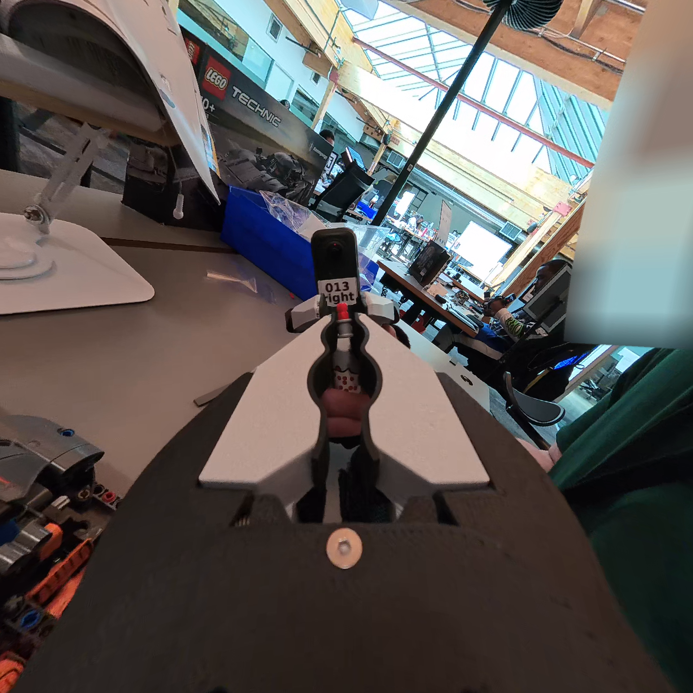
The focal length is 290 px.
What's the distance from my viewpoint to the spot at (564, 122)?
=> Around 4.4 metres.
How far away from the viewer does the spot at (564, 401) sit?
=> Around 4.1 metres.
Checking: how far is the spot at (222, 2) from my camera right now?
=> Around 4.7 metres.
Would you say the spot at (598, 356) sits under 2 metres away from the camera? Answer yes or no.
=> No.
